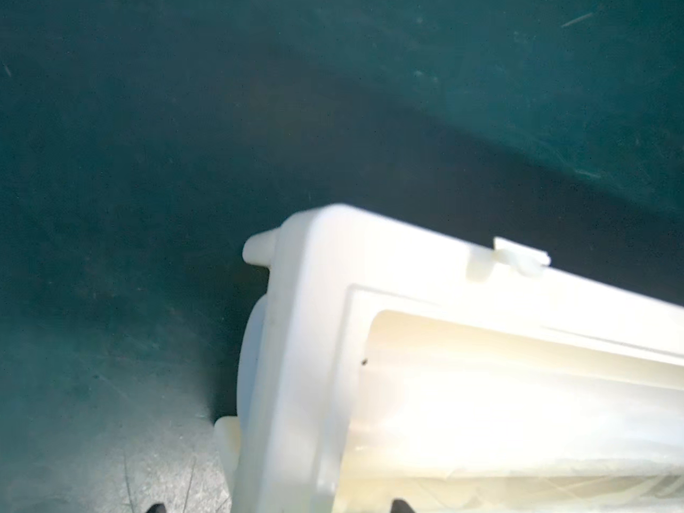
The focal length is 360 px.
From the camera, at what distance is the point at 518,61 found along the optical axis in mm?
210

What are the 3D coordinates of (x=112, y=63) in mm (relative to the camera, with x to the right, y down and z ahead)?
(-82, -64, 121)

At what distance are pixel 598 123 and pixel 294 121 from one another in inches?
7.38

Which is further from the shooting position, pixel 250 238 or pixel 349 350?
pixel 250 238

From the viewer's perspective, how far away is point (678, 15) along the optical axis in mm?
267

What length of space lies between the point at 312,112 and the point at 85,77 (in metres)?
0.086

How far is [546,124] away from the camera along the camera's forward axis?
22.3 cm

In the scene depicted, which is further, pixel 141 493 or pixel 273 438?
pixel 141 493

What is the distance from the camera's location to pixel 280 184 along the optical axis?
6.02 inches

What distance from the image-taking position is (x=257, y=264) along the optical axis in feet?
0.493

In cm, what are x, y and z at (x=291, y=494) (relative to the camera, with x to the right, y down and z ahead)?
(-1.3, 5.7, 8.6)

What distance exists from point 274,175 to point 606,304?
12.6 centimetres

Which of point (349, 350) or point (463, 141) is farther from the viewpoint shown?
point (463, 141)

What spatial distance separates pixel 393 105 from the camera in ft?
0.579

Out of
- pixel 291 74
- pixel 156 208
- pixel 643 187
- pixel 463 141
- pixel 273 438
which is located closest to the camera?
pixel 273 438

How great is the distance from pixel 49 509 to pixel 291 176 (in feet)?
0.531

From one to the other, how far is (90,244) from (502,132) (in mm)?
202

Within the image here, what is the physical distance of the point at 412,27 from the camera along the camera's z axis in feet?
0.586

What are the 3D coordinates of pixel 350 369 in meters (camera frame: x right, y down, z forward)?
(0.002, 0.028, 0.092)

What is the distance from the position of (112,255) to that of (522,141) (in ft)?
0.687

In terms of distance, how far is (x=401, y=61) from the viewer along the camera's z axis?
0.580 ft

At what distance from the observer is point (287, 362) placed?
85 mm

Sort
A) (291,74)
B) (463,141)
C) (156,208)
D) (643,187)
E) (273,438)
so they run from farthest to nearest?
(643,187), (463,141), (291,74), (156,208), (273,438)
